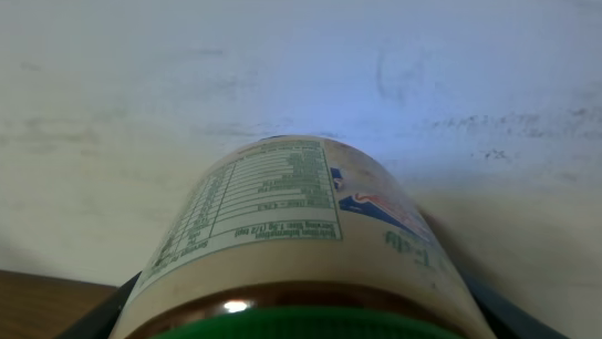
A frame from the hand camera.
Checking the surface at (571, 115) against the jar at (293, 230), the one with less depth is the jar at (293, 230).
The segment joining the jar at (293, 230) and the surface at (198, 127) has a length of 0.125 m.
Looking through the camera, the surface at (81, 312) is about 0.281 m away.
